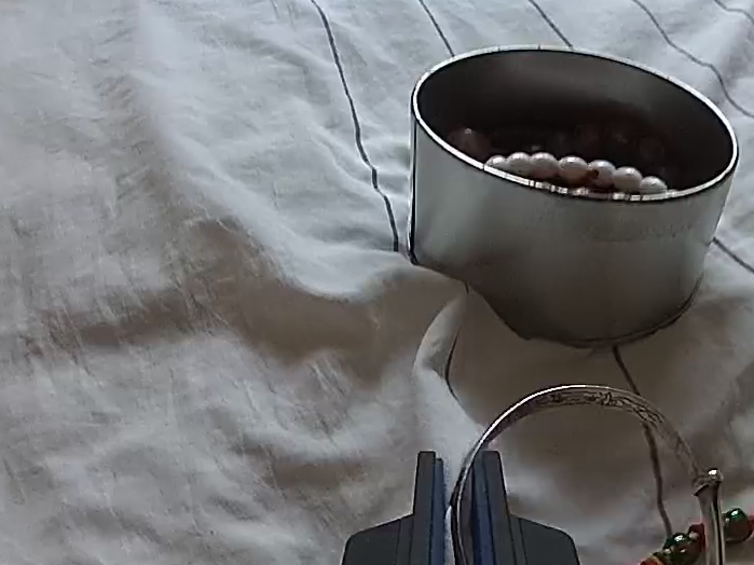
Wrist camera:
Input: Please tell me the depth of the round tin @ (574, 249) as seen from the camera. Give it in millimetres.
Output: The round tin @ (574, 249) sits about 165 millimetres away.
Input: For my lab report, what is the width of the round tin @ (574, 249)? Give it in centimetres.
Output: roughly 8.6 centimetres
